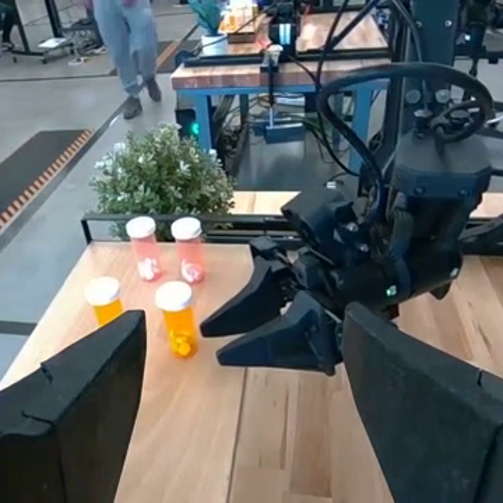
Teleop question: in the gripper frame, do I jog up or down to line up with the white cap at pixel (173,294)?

Down.

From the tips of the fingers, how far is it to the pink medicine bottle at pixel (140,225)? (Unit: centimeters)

32.7 cm.

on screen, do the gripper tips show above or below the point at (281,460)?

Above.

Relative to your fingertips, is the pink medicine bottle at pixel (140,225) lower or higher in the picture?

Higher.

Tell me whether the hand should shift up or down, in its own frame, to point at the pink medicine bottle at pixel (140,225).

Down.

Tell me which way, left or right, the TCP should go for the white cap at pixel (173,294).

Left.

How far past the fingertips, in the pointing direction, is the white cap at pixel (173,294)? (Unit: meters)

0.209 m.

